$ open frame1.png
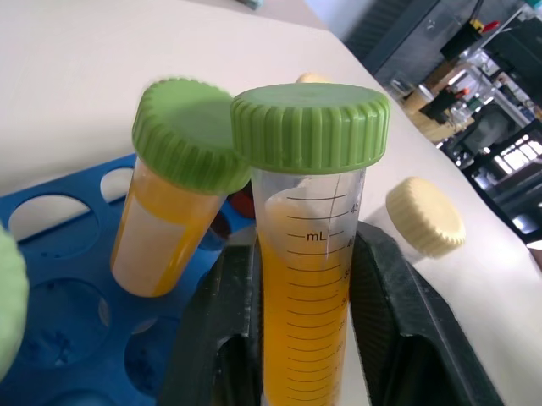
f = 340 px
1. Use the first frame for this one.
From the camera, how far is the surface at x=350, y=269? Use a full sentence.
The distance between the camera and the surface at x=350, y=269 comes out to 8.7 centimeters.
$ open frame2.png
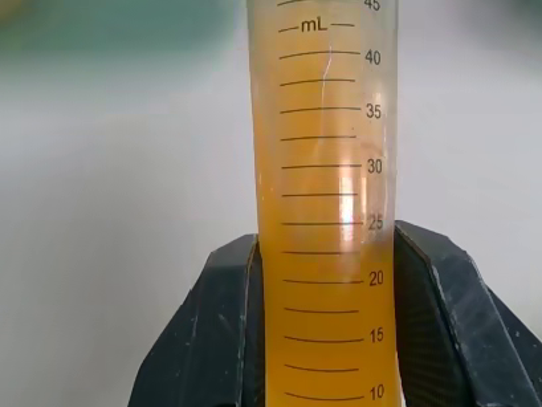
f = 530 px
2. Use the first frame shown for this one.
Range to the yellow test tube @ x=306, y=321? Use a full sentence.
The camera is separated from the yellow test tube @ x=306, y=321 by 8.8 centimeters.
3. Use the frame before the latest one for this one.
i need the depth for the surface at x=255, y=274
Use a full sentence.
The surface at x=255, y=274 appears at a camera distance of 7.3 centimeters.
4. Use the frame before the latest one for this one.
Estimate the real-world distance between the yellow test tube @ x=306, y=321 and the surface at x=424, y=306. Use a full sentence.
The 3D distance between the yellow test tube @ x=306, y=321 and the surface at x=424, y=306 comes to 3.5 centimeters.
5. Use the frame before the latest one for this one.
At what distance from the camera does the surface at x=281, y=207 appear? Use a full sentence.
The depth of the surface at x=281, y=207 is 7.4 centimeters.
